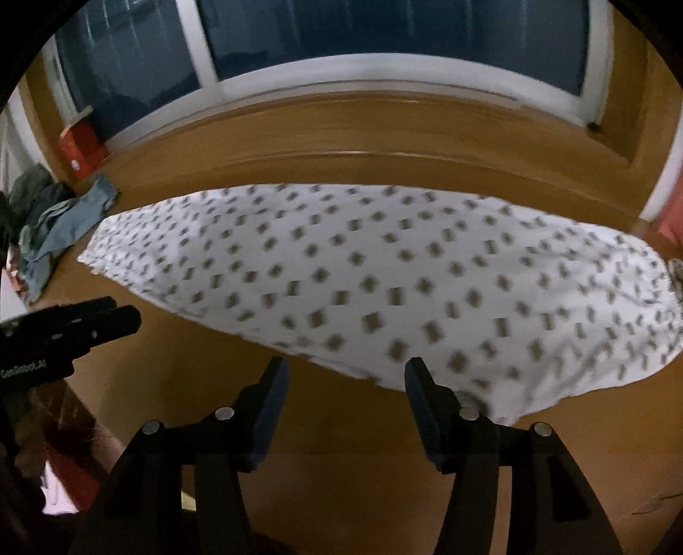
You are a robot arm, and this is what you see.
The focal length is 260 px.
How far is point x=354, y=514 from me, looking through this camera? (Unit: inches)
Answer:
5.2 in.
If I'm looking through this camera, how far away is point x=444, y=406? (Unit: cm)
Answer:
The camera is 8.2 cm from point x=444, y=406.
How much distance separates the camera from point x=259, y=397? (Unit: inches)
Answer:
3.4 in, roughly.
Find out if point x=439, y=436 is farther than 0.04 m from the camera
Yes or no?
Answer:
yes
